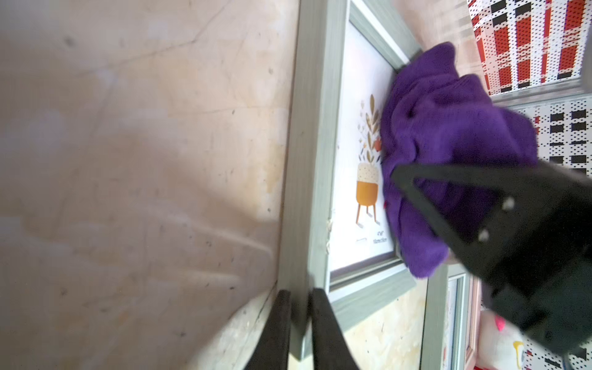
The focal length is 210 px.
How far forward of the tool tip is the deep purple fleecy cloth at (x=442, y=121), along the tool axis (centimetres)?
~7.0 centimetres

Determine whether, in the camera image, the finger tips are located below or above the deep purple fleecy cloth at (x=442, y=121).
Below

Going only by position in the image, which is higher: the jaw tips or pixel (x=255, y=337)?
The jaw tips

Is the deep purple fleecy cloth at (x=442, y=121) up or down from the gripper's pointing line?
Up

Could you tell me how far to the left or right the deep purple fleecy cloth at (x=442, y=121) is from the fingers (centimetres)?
Right 9.1 centimetres

